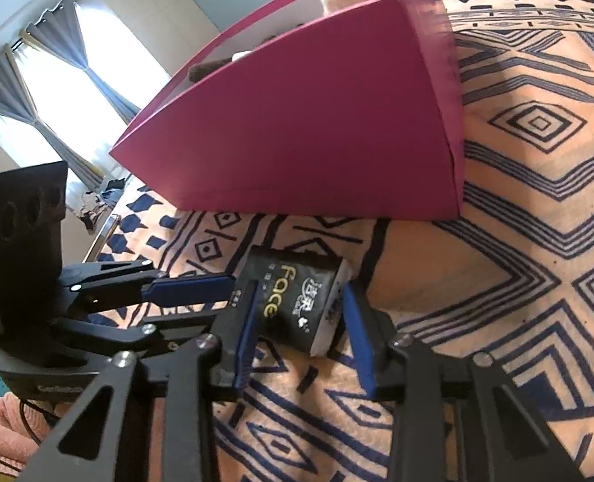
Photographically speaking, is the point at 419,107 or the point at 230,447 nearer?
the point at 419,107

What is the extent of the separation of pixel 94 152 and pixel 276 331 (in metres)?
2.67

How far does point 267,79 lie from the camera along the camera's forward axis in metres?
0.09

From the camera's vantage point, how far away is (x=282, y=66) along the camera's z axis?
0.258ft

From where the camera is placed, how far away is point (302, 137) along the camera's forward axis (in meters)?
0.11

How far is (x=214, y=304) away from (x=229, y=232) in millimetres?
64

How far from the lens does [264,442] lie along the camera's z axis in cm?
11.4

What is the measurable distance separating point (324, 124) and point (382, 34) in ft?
0.14

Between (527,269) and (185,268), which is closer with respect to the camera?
(527,269)

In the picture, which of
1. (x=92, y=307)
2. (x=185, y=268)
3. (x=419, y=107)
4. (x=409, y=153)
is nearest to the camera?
(x=419, y=107)

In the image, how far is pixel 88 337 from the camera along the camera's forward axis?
9.6 centimetres

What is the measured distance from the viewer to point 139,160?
0.20 m

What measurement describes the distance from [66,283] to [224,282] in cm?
11.4

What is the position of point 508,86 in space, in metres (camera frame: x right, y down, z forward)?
(0.151, -0.106, 0.130)

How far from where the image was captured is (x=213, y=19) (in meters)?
2.06

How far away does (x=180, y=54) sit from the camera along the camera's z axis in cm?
197.0

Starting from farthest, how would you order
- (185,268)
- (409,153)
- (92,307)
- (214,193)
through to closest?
(185,268)
(214,193)
(92,307)
(409,153)

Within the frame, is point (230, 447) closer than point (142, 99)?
Yes

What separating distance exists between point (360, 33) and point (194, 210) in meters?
0.25

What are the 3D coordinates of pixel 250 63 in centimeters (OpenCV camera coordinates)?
(-1.7, -6.1, 8.1)

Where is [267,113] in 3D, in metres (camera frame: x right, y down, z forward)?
(-0.012, -0.051, 0.103)

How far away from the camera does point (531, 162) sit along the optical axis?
104 mm

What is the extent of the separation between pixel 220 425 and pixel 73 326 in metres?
0.10
